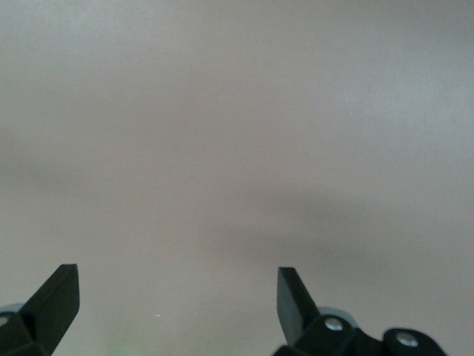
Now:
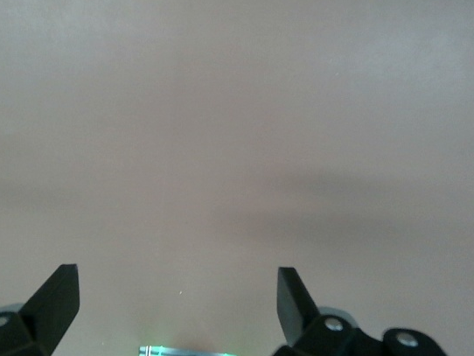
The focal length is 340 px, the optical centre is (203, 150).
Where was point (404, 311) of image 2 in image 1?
out of view
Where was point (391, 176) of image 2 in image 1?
[392, 225]
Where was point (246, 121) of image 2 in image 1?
[251, 148]
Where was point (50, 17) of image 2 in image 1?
[64, 12]
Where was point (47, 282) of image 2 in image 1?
on the gripper
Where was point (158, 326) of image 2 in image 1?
[129, 348]
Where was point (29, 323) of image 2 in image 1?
on the gripper
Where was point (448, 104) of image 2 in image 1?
[459, 160]
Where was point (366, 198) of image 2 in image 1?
[364, 245]
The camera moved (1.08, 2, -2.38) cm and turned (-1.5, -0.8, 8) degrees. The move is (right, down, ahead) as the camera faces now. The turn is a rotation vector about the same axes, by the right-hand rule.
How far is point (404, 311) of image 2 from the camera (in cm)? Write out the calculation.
Match in image 1: out of view, so can't triangulate
Depth by eye ≈ 63.3 cm
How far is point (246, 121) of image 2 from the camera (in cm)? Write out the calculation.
Match in image 1: (251, 148)
Lens distortion: small
Corrected for the turn = (251, 148) rotated by (1.5, 0.8, -8) degrees = (255, 132)
Disparity in y = 132 - 121 = 11 px
Pixels from centre = 132 - 150 = -18 px
Depth = (focal length × move down - pixels from centre × move ahead) / disparity = (340 × 2 - (-18) × (-2.38)) / 11 = (680 - 42.84) / 11 = 637.16 / 11 = 57.9 cm
